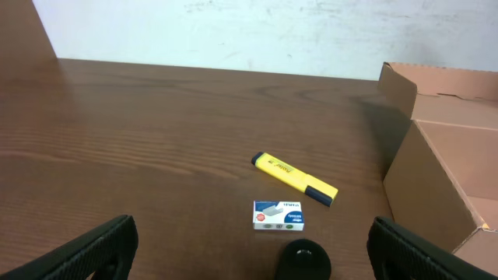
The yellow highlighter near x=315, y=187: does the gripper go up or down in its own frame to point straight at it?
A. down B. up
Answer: A
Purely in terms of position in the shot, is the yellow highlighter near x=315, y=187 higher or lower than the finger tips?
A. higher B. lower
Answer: A
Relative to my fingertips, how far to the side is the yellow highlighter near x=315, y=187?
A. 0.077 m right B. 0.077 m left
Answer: A
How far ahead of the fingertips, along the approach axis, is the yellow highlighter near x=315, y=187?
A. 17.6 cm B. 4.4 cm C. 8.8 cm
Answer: A
